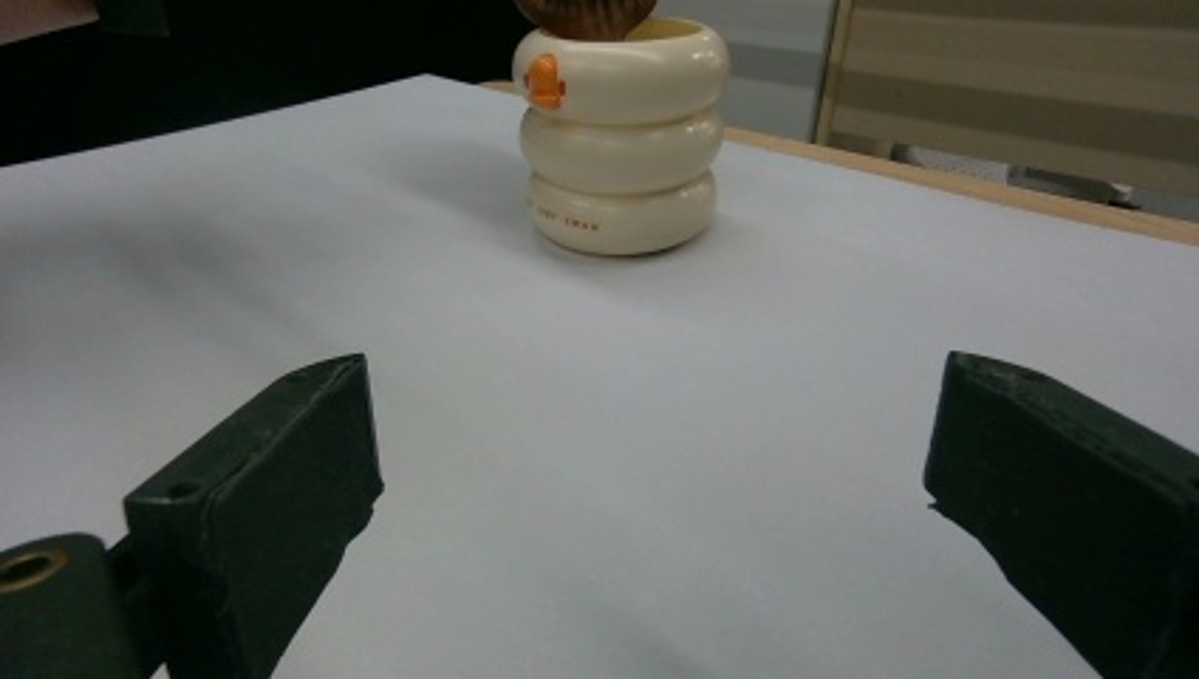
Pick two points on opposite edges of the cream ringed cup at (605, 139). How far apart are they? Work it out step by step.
Real span ≈ 9.7 cm
Endpoints: (521, 147), (721, 130)
Span in pixels = sqrt((721 - 521)^2 + (147 - 130)^2) = 201 px
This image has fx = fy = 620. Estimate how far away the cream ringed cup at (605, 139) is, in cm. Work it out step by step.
Depth = focal length * real span / span in pixels = 620 * 9.7 / 201 = 29.9 cm
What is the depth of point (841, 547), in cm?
17.1
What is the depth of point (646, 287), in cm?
28.8
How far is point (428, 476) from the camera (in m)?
0.195
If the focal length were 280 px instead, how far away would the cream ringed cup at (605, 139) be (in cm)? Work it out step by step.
Depth = focal length * real span / span in pixels = 280 * 9.7 / 201 = 13.5 cm
